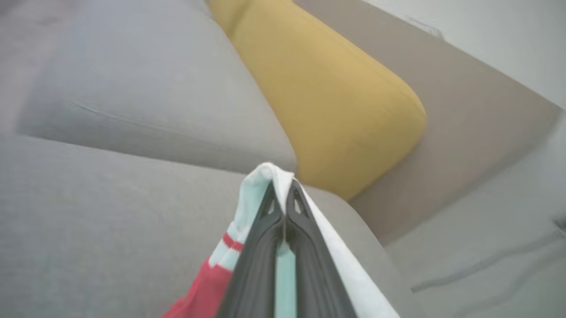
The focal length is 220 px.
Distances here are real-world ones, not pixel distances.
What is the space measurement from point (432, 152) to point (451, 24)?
753 mm

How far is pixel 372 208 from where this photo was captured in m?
0.82

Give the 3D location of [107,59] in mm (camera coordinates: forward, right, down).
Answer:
(392, -330, -207)

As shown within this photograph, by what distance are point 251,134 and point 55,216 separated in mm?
412

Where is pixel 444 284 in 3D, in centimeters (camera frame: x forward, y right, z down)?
(80.9, 62.0, 44.7)

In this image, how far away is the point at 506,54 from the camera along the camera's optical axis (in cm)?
81.6

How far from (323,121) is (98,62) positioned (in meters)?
0.55

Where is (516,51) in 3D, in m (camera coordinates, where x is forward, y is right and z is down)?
(0.792, 0.915, -0.464)

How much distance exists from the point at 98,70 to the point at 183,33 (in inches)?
17.16

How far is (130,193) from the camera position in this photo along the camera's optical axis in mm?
223

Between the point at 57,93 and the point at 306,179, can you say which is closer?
the point at 57,93

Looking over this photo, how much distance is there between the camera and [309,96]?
2.387 ft

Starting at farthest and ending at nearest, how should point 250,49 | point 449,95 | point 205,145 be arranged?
point 250,49 → point 449,95 → point 205,145

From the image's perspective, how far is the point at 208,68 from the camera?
24.28 inches

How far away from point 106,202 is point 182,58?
0.49 meters

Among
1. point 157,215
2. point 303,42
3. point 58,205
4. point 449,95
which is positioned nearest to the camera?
point 58,205

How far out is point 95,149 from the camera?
0.24 meters

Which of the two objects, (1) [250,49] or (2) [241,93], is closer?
(2) [241,93]

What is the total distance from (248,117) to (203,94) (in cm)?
12.4

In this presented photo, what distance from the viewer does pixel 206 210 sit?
264 mm

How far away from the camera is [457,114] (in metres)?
0.67

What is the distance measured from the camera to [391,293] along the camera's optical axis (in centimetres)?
39.4

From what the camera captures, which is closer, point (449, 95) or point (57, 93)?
point (57, 93)
